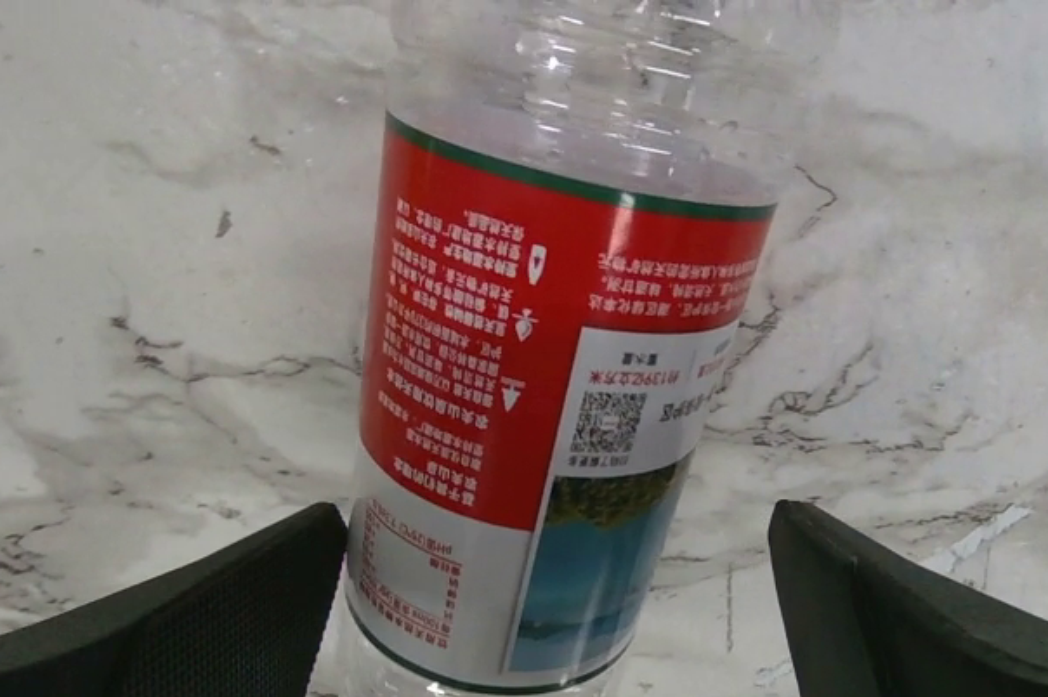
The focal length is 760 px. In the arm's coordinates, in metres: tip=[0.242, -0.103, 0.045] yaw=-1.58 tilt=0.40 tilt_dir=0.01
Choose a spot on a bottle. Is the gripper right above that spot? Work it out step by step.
Bottle: at (516, 446)
Going straight down, the gripper lands at: (555, 519)
Offset right in the image ≈ -0.004 m
Offset up in the image ≈ 0.031 m
Image right, in the arm's axes = (cos(yaw), sin(yaw)) = (cos(-1.58), sin(-1.58)) = (-0.009, -1.000)
Image up, in the arm's axes = (-sin(yaw), cos(yaw)) = (1.000, -0.009)
Move = offset right * image right + offset up * image up = -0.004 * (-0.009, -1.000) + 0.031 * (1.000, -0.009) = (0.031, 0.004) m
Target = tip + move = (0.242, -0.103) + (0.031, 0.004) = (0.273, -0.099) m
Distance to move = sqrt(0.031^2 + 0.004^2) = 0.031 m
Lined up (within 0.02 m)? 0.031 >= 0.02, so no
